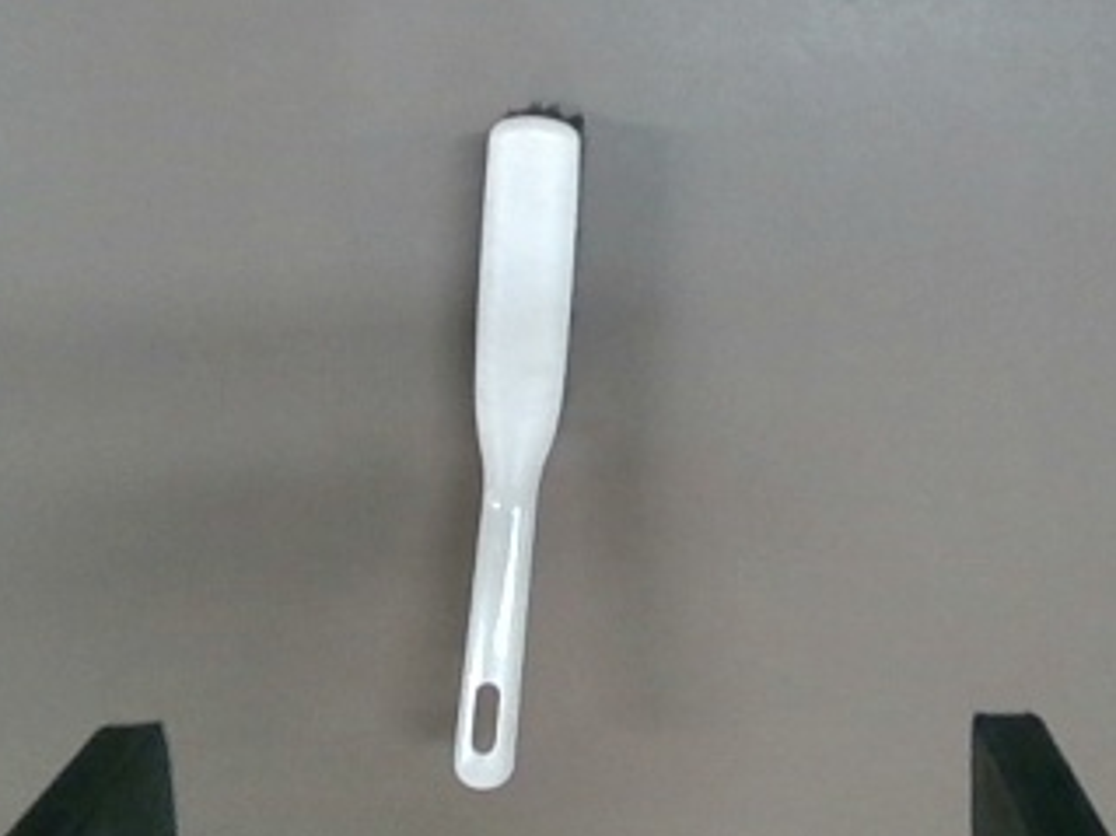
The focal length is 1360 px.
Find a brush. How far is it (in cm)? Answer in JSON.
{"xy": [516, 383], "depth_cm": 56.8}
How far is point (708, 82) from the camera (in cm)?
59.6
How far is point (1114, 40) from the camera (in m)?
0.593
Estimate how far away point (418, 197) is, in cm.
60.2
